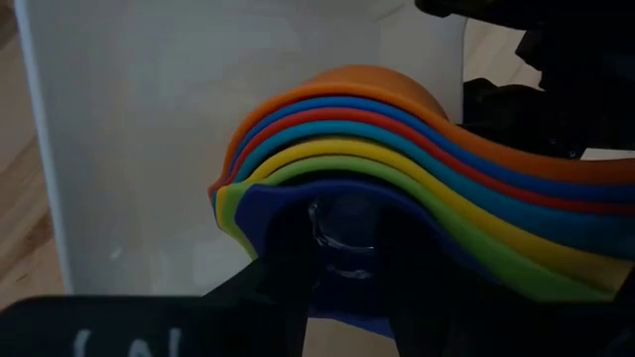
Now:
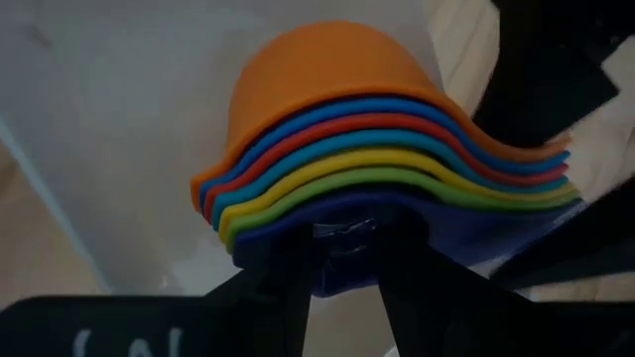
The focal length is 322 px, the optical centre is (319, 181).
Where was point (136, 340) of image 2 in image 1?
on the gripper
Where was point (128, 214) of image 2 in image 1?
[205, 169]
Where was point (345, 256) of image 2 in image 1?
moved
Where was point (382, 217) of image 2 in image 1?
moved
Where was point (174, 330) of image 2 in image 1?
on the gripper
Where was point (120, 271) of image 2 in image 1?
[194, 218]
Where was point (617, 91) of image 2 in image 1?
moved
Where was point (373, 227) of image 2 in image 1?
moved
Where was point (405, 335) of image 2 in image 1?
on the gripper
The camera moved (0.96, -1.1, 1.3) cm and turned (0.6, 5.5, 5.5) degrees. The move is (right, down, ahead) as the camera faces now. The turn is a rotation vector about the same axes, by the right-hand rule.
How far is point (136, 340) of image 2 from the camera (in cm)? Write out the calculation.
In image 1: it moves with the camera, so can't triangulate
Estimated depth: about 3.5 cm
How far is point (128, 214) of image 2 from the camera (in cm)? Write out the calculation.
In image 1: (205, 169)
Lens distortion: small
Corrected for the turn = (205, 169) rotated by (-0.6, -5.5, -5.5) degrees = (168, 185)
Shift in x = 168 - 128 = 40 px
Pixels from centre = 168 - 319 = -151 px
Depth = (focal length * move right - pixels from centre * move ahead) / shift = (322 * 0.96 - (-151) * 1.3) / 40 = (309.12 - (-196.3)) / 40 = 505.42 / 40 = 12.6 cm
